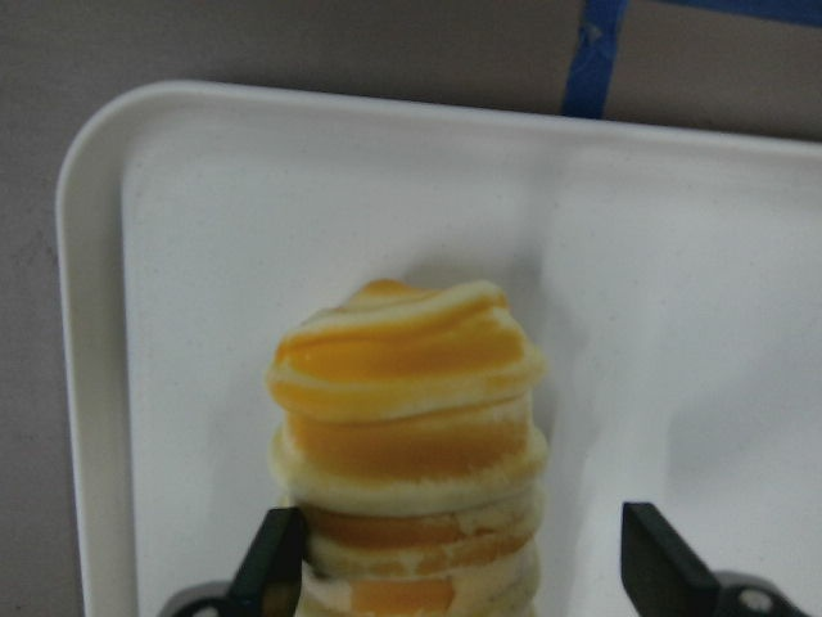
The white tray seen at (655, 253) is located 9 centimeters from the end effector's fingertips.
